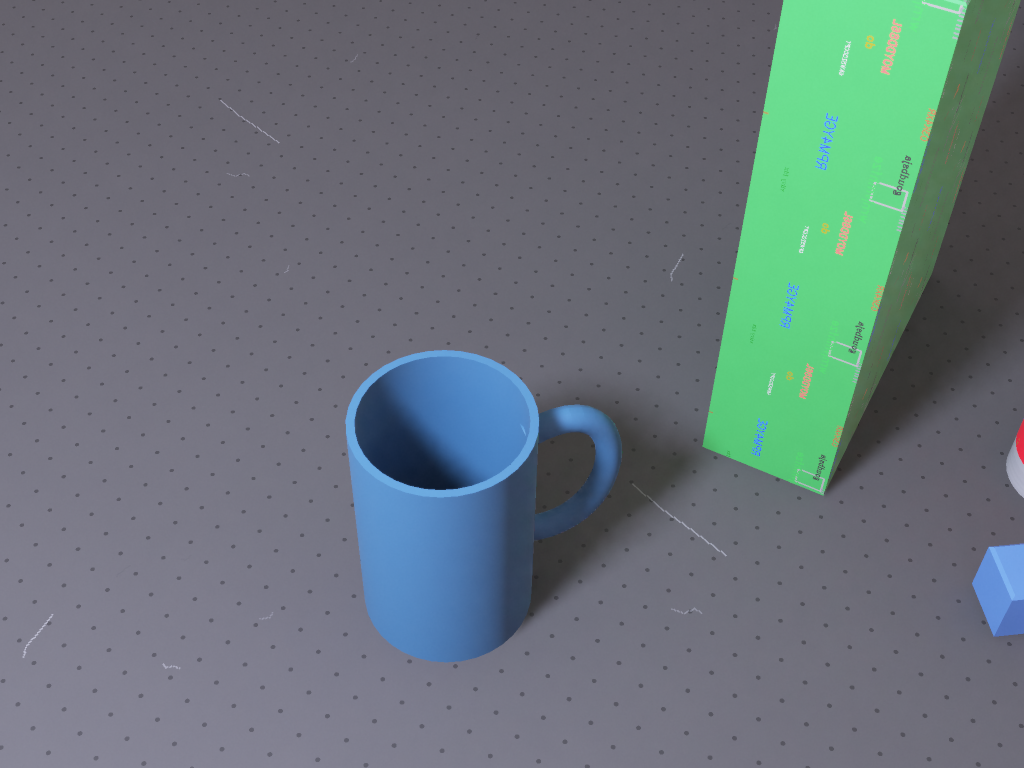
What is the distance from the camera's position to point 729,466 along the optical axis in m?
0.595

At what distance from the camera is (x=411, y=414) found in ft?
1.688

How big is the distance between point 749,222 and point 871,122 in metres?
0.066

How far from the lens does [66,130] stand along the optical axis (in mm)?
740

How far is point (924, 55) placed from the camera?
42.8 cm

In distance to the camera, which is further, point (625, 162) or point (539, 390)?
point (625, 162)

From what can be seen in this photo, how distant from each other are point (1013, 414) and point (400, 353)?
273 millimetres

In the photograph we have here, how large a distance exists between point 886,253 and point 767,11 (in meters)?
0.382

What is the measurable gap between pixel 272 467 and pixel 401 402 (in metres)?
0.108

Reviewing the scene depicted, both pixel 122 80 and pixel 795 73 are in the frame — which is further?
pixel 122 80

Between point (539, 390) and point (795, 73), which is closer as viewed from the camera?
point (795, 73)

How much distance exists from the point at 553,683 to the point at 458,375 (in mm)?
122

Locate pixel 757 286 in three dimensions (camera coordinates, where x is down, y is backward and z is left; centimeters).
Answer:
(-3.6, -52.4, -9.2)

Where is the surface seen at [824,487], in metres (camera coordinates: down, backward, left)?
(0.043, -0.581, -0.129)

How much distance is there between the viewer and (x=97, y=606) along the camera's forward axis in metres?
0.544

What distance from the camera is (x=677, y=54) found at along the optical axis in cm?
79.4

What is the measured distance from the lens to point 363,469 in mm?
463

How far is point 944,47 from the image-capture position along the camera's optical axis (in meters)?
0.423

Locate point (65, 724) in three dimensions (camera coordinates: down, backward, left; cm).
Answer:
(12.4, -51.0, 16.2)

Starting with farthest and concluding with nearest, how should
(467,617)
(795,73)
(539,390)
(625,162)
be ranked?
(625,162) > (539,390) > (467,617) > (795,73)

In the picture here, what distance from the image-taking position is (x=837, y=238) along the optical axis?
49.1 centimetres

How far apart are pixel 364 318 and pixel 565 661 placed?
20.1cm

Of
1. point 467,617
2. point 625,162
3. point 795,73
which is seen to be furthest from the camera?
point 625,162
